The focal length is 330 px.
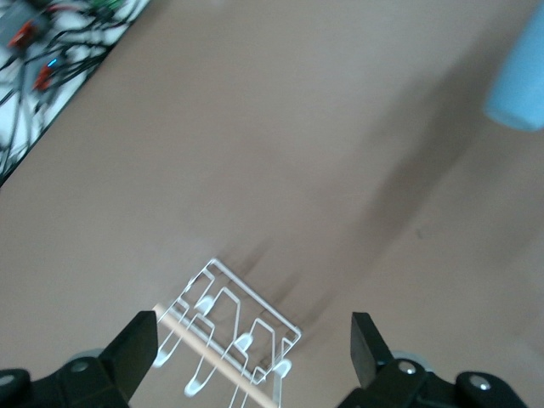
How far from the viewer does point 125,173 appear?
0.633 m

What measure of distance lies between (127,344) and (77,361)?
0.018 meters

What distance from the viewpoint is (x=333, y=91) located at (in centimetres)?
62.1

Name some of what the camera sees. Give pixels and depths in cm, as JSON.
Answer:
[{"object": "cup holder", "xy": [242, 336], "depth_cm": 64.1}]

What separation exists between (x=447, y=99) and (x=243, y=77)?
1.275 ft

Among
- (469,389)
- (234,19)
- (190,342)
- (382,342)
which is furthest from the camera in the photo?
(234,19)

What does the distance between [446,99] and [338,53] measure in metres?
0.221

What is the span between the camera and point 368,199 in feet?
2.065

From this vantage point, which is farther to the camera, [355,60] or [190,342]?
[355,60]

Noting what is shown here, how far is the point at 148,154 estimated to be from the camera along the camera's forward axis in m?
0.631

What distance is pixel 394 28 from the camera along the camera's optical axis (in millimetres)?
615

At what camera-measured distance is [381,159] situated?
2.053 feet

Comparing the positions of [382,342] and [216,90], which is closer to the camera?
[382,342]

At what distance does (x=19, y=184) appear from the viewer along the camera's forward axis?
0.637 meters

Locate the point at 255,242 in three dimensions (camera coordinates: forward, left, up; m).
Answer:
(0.636, 0.037, -0.068)

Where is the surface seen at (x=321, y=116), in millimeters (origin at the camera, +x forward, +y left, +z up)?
(624, -89, 172)

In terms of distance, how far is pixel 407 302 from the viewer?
63.8 cm

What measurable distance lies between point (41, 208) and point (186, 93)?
1.194 ft
